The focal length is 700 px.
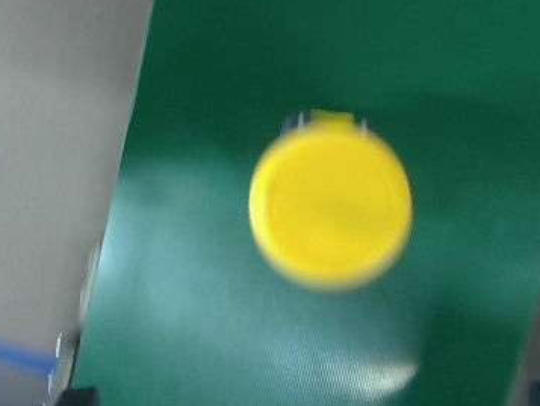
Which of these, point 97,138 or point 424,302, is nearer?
point 424,302

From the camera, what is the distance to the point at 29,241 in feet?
1.050

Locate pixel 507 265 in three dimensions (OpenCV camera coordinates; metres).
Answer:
(0.078, 0.020, 0.235)

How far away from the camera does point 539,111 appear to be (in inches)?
8.88

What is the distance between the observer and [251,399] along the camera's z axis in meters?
0.248

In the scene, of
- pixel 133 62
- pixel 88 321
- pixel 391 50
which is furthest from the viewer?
pixel 133 62

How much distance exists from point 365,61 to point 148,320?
0.115 metres

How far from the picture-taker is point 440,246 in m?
0.235

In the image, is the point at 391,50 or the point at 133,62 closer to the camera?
the point at 391,50

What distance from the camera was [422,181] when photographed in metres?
0.232

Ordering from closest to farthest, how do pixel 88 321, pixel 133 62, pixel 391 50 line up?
pixel 391 50, pixel 88 321, pixel 133 62

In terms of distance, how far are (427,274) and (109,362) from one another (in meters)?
0.114

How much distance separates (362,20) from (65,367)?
0.524ft

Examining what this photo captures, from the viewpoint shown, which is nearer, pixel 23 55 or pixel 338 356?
pixel 338 356

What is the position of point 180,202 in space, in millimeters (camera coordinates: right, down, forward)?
(-30, 0, 239)

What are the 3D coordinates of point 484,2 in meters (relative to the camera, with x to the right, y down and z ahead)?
(0.068, -0.064, 0.220)

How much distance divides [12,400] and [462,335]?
21.1 cm

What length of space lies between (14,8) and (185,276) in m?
0.153

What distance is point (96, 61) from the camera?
1.004 feet

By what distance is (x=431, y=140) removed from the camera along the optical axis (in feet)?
0.754

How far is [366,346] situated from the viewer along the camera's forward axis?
24.2 cm

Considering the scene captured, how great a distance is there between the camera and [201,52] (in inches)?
9.06

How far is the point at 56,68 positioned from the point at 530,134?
199mm
